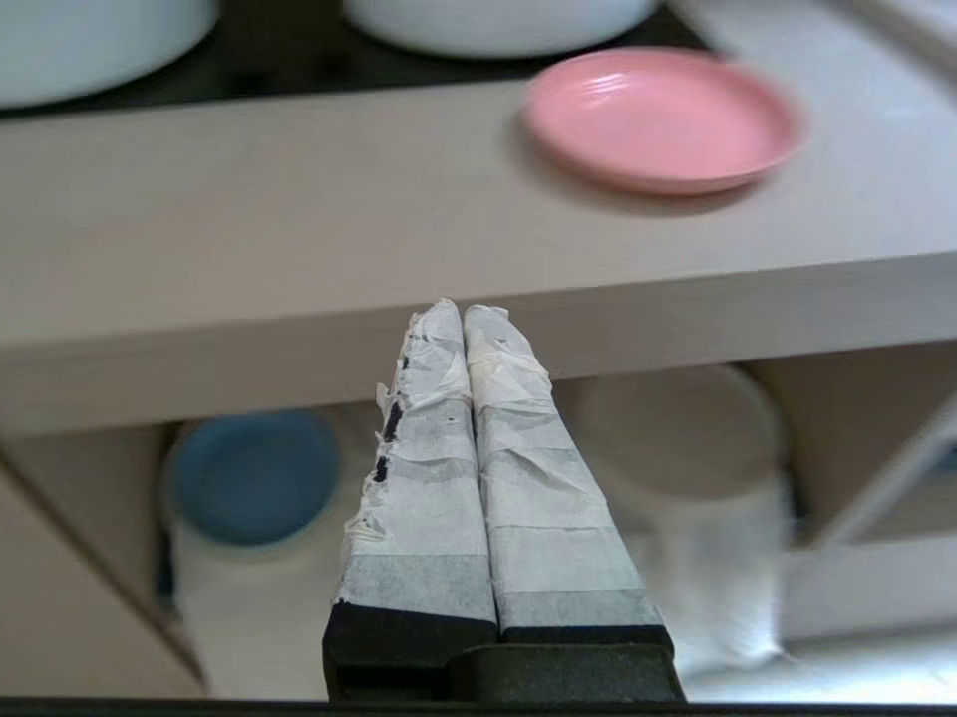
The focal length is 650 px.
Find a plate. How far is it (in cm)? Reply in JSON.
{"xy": [658, 119], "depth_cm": 51.2}
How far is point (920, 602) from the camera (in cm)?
96.5
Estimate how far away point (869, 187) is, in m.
0.45
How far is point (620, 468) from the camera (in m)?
0.77
